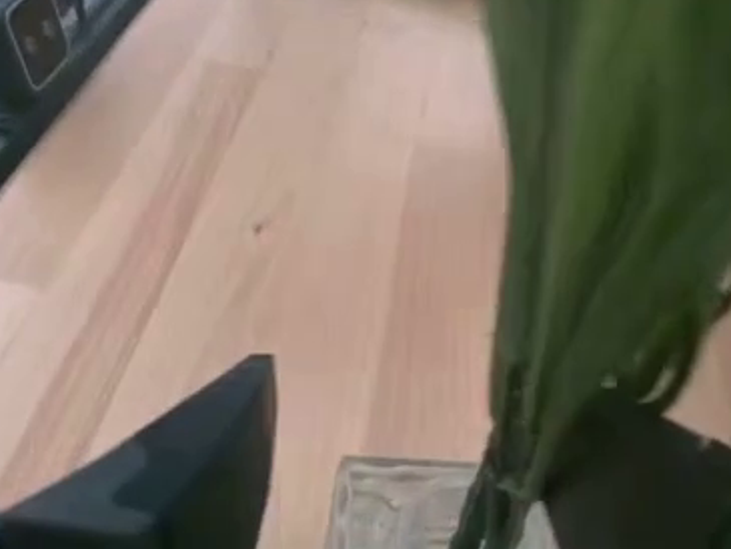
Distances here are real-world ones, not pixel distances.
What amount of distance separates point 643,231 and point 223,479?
5.7 cm

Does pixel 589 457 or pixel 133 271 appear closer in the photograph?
pixel 589 457

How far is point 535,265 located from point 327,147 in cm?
27.0

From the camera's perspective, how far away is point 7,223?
0.286 metres

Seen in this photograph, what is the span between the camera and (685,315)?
81mm

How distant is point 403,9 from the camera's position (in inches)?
17.35

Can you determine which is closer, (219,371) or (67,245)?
(219,371)

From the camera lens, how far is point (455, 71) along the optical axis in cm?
39.8

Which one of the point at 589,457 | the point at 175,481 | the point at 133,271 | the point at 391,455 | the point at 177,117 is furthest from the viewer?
the point at 177,117

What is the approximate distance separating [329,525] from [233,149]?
197mm

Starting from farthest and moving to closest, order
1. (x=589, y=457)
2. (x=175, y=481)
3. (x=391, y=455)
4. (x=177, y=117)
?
(x=177, y=117), (x=391, y=455), (x=589, y=457), (x=175, y=481)

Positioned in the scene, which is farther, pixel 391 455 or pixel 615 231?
pixel 391 455

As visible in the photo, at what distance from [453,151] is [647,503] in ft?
0.955

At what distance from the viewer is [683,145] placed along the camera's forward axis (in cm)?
6.9

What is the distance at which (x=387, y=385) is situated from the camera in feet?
0.827

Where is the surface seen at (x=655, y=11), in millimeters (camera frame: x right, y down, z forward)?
(28, -25, 63)

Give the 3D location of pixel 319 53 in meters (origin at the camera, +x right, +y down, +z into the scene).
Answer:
(-0.028, -0.134, 0.397)

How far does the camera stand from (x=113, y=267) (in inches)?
10.86

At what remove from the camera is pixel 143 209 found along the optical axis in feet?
0.984

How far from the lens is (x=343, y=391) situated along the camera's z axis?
0.813ft

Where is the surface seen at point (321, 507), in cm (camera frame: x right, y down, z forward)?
(-1.5, 7.8, 21.6)

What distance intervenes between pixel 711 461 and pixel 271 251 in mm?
237
